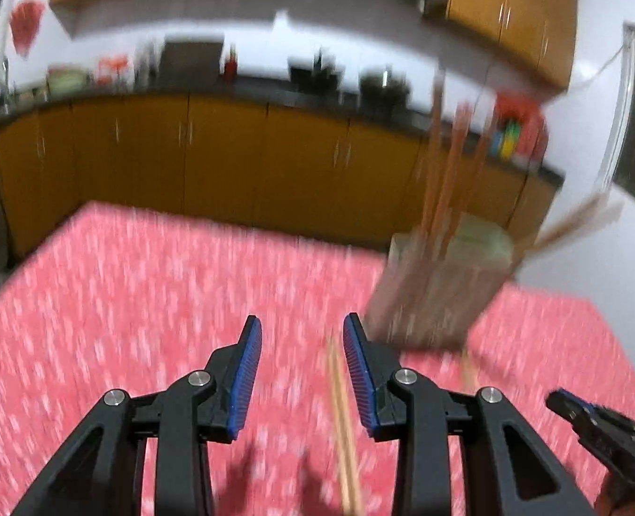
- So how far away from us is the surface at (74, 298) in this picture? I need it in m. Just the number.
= 0.25
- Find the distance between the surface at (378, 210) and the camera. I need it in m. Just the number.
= 1.51
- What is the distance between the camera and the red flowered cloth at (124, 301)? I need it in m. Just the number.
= 0.28
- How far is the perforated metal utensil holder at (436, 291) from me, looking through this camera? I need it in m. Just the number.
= 0.26
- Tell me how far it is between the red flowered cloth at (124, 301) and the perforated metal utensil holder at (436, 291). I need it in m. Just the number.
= 0.33
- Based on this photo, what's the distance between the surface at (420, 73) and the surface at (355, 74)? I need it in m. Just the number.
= 0.45
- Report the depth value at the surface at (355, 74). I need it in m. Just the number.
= 1.56
